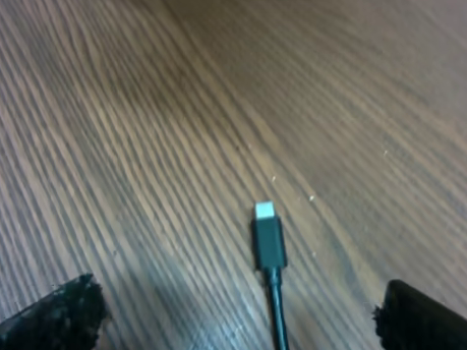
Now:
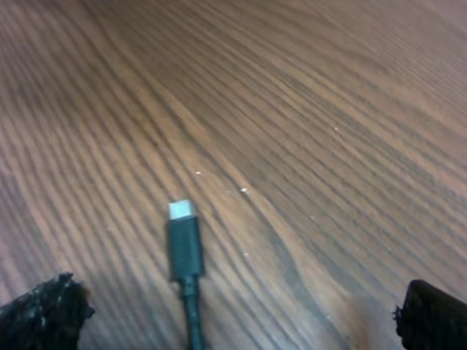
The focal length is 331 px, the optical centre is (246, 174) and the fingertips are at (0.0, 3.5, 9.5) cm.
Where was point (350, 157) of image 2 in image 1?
[397, 179]
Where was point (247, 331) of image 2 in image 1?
[315, 318]
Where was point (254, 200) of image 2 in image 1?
[320, 208]
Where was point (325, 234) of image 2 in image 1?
[376, 244]
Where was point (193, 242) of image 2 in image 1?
[278, 239]
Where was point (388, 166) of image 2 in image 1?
[427, 190]
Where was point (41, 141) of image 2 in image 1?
[140, 133]
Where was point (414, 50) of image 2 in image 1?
[450, 86]
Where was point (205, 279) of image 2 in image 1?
[284, 271]
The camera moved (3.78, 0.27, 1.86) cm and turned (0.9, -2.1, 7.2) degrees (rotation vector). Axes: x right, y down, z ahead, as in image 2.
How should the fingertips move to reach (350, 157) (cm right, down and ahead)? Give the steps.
In image 1: (397, 179)
Lens distortion: small
Without the rotation = (397, 179) rotated by (-0.9, 2.1, -7.2) degrees = (412, 164)
Parallax in x = 412 − 350 = 62 px
Pixels from centre = 412 − 246 = 166 px
Depth = (focal length × move right − pixels from centre × move ahead) ÷ parallax = (331 × 3.78 − 166 × 1.86) ÷ 62 = (1251.18 − 308.76) ÷ 62 = 942.42 ÷ 62 = 15.2 cm
Right of the camera = (x − centre x) × depth ÷ focal length = (350 − 246) × 15.2 ÷ 331 = 4.8 cm
Down from the camera = (y − centre y) × depth ÷ focal length = (157 − 174) × 15.2 ÷ 331 = -0.8 cm
Offset = (right, down, depth) − fingertips = (4.8, -0.8, 15.2) − (0.0, 3.5, 9.5) = (4.8, -4.3, 5.7) cm
Would closing now pinch that exact spot? no
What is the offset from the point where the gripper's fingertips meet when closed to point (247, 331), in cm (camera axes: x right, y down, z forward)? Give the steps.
In image 1: (315, 318)
Lens distortion: small
Without the rotation = (315, 318) rotated by (-0.9, 2.1, -7.2) degrees = (346, 315)
Parallax in x = 346 − 247 = 99 px
Pixels from centre = 346 − 246 = 100 px
Depth = (focal length × move right − pixels from centre × move ahead) ÷ parallax = (331 × 3.78 − 100 × 1.86) ÷ 99 = (1251.18 − 186) ÷ 99 = 1065.18 ÷ 99 = 10.8 cm
Right of the camera = (x − centre x) × depth ÷ focal length = (247 − 246) × 10.8 ÷ 331 = 0.0 cm
Down from the camera = (y − centre y) × depth ÷ focal length = (331 − 174) × 10.8 ÷ 331 = 5.1 cm
Offset = (right, down, depth) − fingertips = (0.0, 5.1, 10.8) − (0.0, 3.5, 9.5) = (0.0, 1.6, 1.3) cm
Would closing now pinch that exact spot? no
